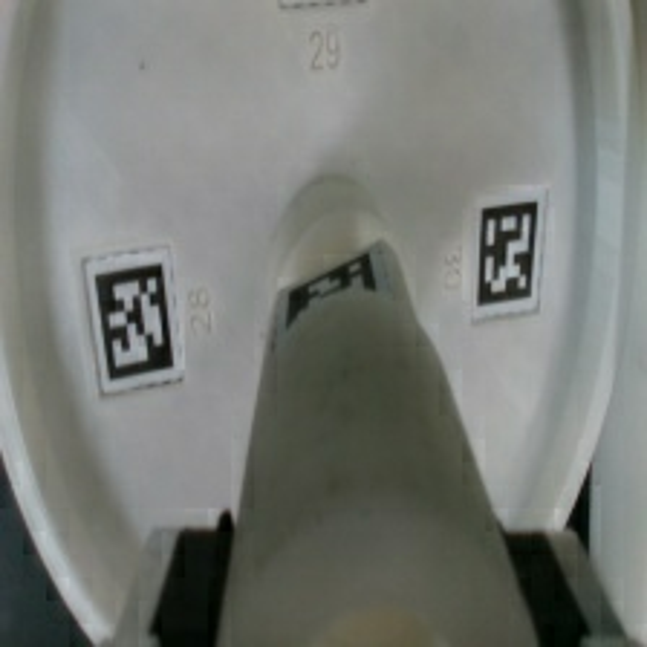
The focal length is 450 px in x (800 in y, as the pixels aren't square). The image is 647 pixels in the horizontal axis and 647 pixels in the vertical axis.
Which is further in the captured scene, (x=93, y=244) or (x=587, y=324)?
(x=587, y=324)

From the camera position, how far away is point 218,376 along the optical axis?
0.494 feet

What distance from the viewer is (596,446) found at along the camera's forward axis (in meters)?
0.179

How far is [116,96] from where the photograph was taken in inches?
5.11

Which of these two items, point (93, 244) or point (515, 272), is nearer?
point (93, 244)

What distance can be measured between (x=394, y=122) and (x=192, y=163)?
62mm

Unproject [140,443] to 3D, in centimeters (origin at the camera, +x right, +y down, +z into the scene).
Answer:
(-6.2, 2.3, 15.0)

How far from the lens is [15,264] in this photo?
128 mm

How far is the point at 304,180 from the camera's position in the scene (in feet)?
0.468

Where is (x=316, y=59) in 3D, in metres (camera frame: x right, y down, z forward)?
(-0.004, -0.043, 0.136)

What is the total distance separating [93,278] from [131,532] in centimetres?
5.0

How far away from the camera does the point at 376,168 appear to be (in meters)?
0.145

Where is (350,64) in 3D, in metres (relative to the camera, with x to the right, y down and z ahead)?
(0.007, -0.043, 0.138)

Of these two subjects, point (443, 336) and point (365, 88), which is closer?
point (365, 88)

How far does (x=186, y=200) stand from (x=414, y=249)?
7.4 cm

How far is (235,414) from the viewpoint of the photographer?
15.4 cm

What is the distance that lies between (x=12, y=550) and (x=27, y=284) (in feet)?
0.192

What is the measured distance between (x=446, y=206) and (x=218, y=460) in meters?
0.091

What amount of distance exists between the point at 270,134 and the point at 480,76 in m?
0.067

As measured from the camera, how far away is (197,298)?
0.474 ft

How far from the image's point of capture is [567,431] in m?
0.168
